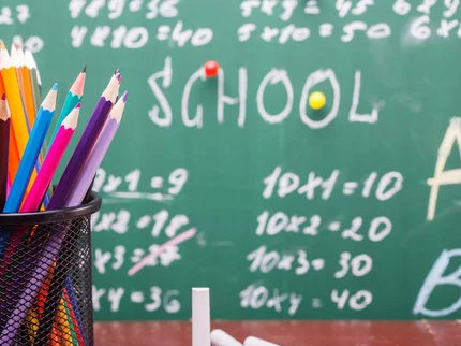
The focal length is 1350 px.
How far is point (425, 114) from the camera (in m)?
0.891
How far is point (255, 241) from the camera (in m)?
0.907
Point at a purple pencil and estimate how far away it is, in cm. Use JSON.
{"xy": [53, 245], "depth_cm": 72.1}
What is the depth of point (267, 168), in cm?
89.9
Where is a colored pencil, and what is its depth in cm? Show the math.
Pixel: (85, 145)
Opposite edges: (54, 208), (119, 74)
Size in pixels = √((119 - 54)² + (208 - 74)²) = 149 px
Actual size ≈ 7.8 cm
Depth = focal length · actual size / size in pixels = 1350 · 7.8 / 149 = 70.7 cm
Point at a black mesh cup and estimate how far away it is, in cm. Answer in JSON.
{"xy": [16, 302], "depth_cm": 71.7}
